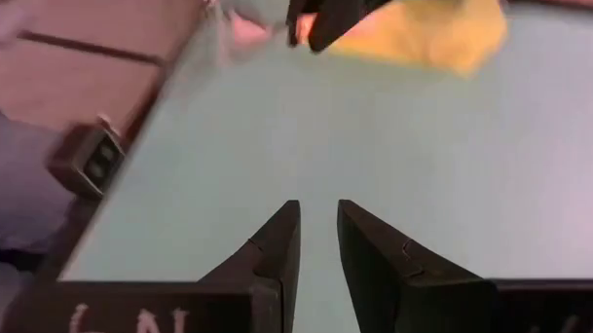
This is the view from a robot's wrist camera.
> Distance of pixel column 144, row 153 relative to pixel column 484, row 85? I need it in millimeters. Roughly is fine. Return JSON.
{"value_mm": 396}
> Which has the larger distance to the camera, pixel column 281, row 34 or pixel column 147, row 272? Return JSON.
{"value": "pixel column 281, row 34"}
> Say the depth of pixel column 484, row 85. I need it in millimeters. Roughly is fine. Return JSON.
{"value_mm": 389}
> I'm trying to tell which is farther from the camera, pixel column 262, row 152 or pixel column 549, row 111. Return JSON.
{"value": "pixel column 549, row 111"}
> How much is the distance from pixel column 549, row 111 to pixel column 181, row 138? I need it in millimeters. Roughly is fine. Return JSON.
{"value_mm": 419}
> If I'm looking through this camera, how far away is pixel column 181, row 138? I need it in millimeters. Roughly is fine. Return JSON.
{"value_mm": 305}
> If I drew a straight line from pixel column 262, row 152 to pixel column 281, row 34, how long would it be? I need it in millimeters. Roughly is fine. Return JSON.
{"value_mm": 193}
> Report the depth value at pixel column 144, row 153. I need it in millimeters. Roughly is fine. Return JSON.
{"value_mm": 293}
